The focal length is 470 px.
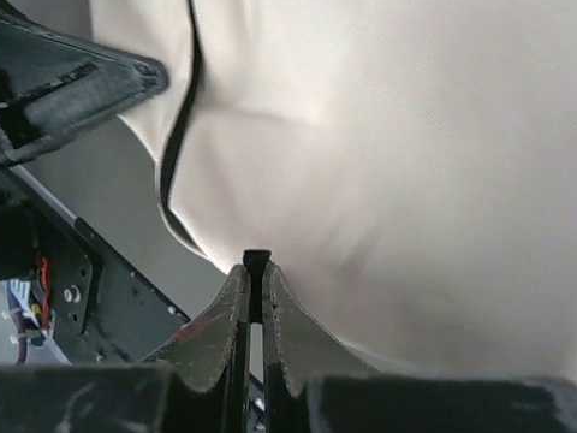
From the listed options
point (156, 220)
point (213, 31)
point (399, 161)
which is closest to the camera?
point (399, 161)

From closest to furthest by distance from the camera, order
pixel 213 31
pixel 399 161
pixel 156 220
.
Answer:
1. pixel 399 161
2. pixel 213 31
3. pixel 156 220

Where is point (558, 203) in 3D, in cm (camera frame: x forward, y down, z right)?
(15.6, -0.4, 8.8)

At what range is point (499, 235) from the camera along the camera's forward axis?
168 mm

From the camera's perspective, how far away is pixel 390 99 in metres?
0.18

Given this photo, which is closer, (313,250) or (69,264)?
(313,250)

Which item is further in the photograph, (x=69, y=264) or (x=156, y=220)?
(x=69, y=264)

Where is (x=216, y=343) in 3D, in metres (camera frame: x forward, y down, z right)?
(0.086, 0.023, -0.013)

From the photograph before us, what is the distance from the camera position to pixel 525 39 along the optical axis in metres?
0.15

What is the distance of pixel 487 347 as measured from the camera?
177 millimetres

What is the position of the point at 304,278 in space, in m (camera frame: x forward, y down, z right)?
(0.210, 0.027, 0.007)

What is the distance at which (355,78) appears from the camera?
0.19 meters

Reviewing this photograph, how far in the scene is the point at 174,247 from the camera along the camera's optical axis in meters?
0.29

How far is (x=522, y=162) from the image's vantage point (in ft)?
0.52

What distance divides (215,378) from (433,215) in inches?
5.32

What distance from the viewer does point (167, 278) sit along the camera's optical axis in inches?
11.70

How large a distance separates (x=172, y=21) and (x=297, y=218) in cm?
11.6

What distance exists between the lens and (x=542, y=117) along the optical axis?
153 mm

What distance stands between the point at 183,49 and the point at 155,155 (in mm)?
55

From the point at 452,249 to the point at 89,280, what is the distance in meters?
0.27

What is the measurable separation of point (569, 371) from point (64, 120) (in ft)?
0.77

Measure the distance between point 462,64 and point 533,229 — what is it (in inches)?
2.40

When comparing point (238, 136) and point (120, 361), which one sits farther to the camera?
point (120, 361)
